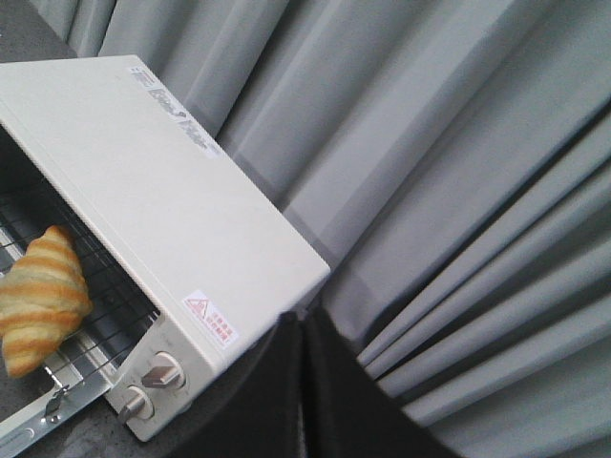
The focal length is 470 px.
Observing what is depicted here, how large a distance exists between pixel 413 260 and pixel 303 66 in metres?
0.30

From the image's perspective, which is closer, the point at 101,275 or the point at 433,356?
the point at 101,275

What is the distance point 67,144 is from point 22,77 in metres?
0.09

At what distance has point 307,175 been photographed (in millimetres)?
698

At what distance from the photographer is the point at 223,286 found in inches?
16.67

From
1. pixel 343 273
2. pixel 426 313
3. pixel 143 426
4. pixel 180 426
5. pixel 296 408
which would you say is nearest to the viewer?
pixel 296 408

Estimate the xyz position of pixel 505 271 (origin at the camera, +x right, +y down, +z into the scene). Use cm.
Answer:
(24.1, 6.5, 57.7)

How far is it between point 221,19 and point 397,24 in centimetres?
25.7

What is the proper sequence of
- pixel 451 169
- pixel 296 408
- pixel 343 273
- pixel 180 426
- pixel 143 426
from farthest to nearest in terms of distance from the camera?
pixel 343 273 > pixel 451 169 > pixel 180 426 > pixel 143 426 > pixel 296 408

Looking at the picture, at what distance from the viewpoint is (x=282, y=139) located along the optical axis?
2.241 feet

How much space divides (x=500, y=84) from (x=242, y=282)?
373 mm

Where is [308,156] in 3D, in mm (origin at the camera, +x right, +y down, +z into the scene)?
(-1, -94, 700)

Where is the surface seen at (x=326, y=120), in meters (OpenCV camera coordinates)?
(0.025, -0.140, 0.665)

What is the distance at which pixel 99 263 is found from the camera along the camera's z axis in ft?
1.83

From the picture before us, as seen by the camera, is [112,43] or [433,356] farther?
[112,43]

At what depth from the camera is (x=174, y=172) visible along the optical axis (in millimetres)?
481

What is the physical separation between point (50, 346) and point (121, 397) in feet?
0.28

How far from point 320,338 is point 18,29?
90.9cm

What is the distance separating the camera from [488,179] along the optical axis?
579mm

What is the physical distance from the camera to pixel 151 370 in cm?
40.0

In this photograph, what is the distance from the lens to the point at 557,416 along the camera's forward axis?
63.3cm

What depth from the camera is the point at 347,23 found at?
580 millimetres

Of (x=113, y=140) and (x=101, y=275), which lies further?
(x=101, y=275)
